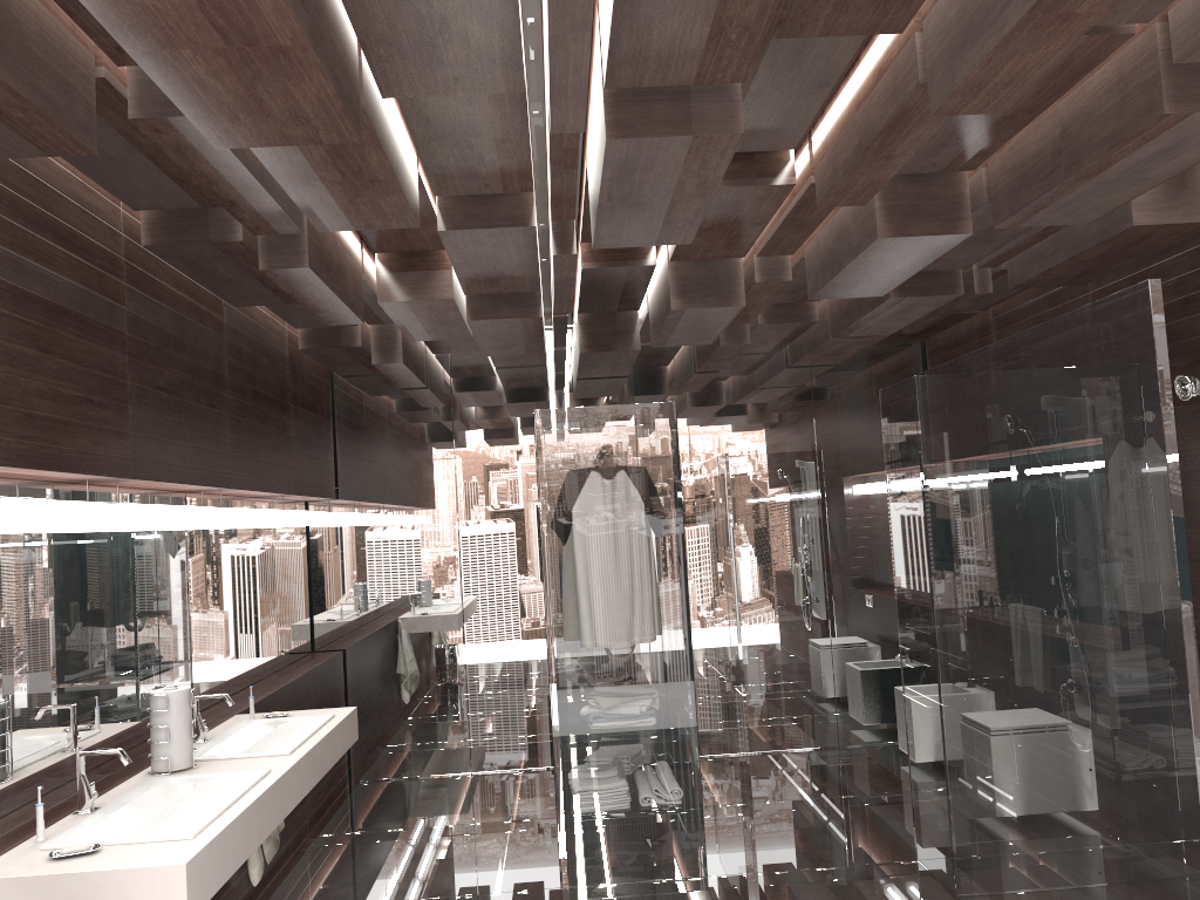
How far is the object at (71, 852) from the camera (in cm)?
241.2
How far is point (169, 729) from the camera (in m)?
3.204
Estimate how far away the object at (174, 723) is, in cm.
327.1
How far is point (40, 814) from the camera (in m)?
2.537
